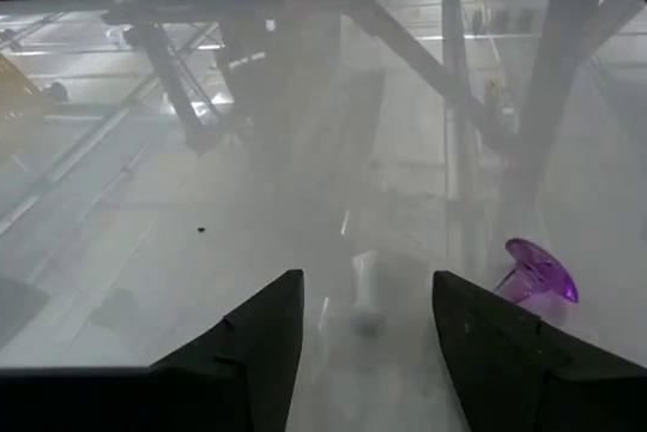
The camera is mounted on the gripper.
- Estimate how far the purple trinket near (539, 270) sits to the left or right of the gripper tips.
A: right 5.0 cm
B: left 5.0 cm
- A
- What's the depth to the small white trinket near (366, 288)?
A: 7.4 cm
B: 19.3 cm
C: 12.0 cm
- C
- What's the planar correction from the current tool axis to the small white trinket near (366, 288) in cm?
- left 0.0 cm, then down 0.5 cm
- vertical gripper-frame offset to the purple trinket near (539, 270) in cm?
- up 0.3 cm
